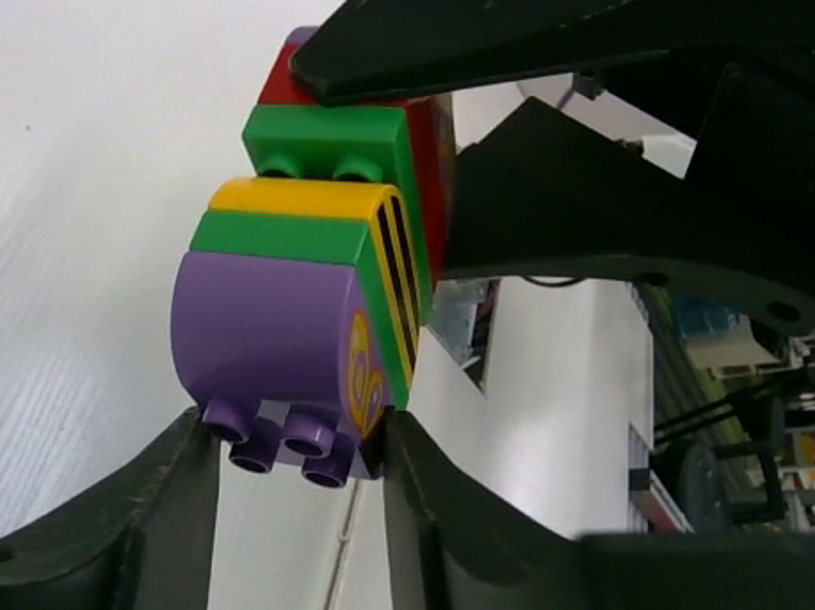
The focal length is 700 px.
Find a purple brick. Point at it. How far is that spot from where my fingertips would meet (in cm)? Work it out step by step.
Where the fingertips would meet: pixel (300, 425), depth ~ 14.9 cm
Purple brick: pixel (273, 337), depth ~ 12.0 cm
Forward = object depth - fingertip depth = 12.0 - 14.9 = -2.9 cm
Right of the fingertips ~ -0.3 cm
Down from the fingertips ~ -1.9 cm
Straight-line distance = sqrt(forward**2 + right**2 + down**2) = sqrt((-2.9)**2 + (-0.3)**2 + (-1.9)**2) = 3.5 cm
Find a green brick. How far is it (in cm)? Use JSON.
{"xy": [228, 232], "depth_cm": 12.6}
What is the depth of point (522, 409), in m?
0.658
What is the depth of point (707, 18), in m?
0.116
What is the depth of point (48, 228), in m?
0.305
